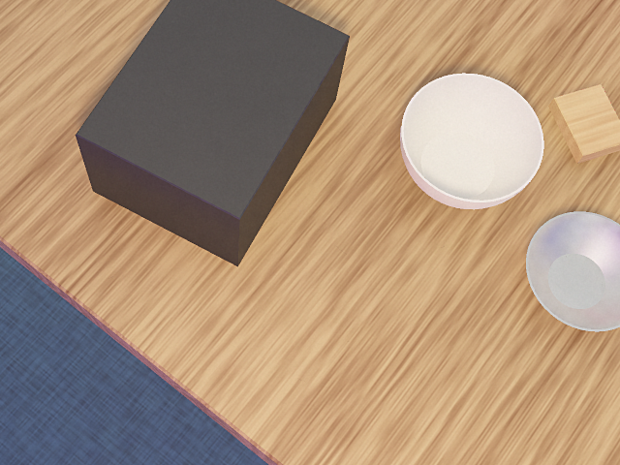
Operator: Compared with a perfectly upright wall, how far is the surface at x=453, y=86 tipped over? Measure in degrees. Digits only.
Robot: 12
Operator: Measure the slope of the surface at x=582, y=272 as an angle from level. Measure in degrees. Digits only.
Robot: 0
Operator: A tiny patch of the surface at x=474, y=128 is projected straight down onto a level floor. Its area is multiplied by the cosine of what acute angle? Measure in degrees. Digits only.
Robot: 48
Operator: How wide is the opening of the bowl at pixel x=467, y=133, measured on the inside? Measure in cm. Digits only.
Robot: 9.5
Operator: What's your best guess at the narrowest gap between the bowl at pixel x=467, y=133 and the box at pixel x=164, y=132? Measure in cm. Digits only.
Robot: 5.3
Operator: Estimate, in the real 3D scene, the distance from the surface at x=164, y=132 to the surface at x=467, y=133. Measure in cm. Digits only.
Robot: 23.3
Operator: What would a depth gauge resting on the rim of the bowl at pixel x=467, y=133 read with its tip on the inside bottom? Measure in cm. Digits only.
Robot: 4.5
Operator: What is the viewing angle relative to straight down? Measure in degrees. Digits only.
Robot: 22
